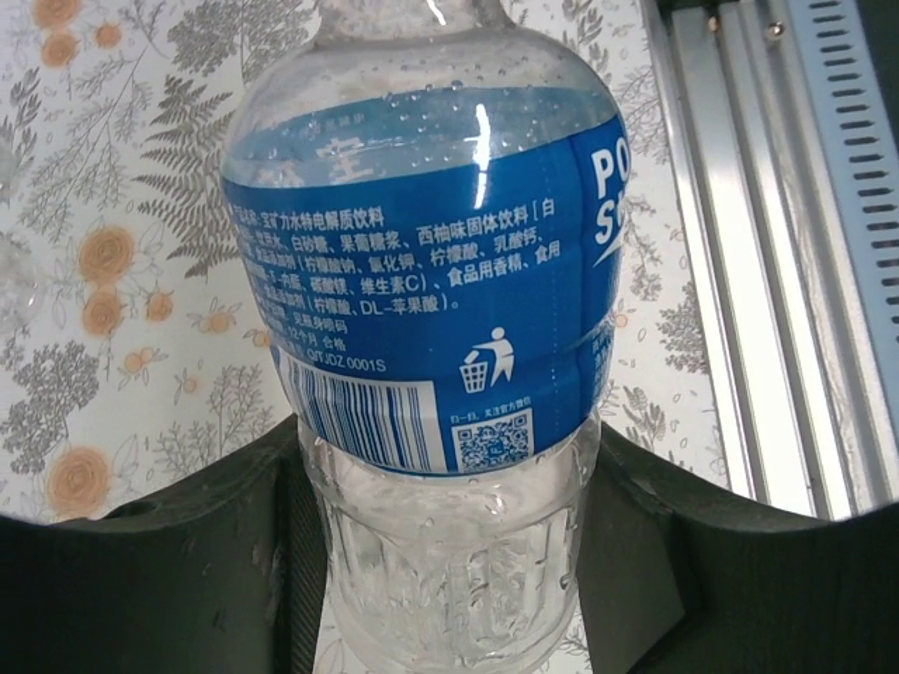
Question: The blue label won't move. To reach it, does the bottle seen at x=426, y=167 go up or down in the image?
Answer: Down.

Question: Does the blue label have a width below 10 cm? True or false?
Answer: True.

